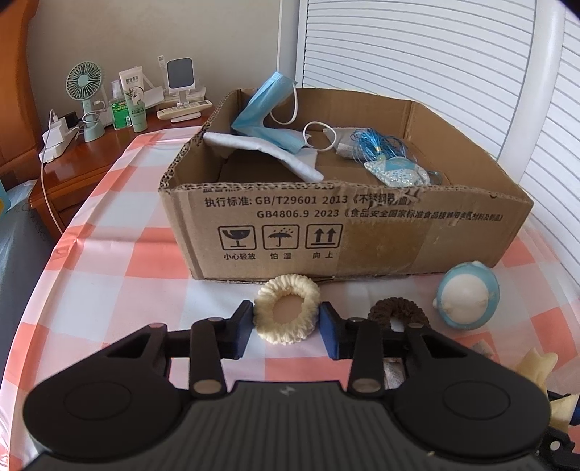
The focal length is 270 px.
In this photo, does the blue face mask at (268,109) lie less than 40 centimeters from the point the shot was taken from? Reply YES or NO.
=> YES
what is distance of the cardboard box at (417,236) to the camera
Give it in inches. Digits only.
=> 5.9
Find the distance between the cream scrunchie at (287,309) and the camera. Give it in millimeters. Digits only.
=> 150
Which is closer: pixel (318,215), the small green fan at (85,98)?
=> pixel (318,215)
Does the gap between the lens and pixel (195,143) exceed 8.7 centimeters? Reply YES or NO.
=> YES
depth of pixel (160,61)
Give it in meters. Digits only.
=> 0.547
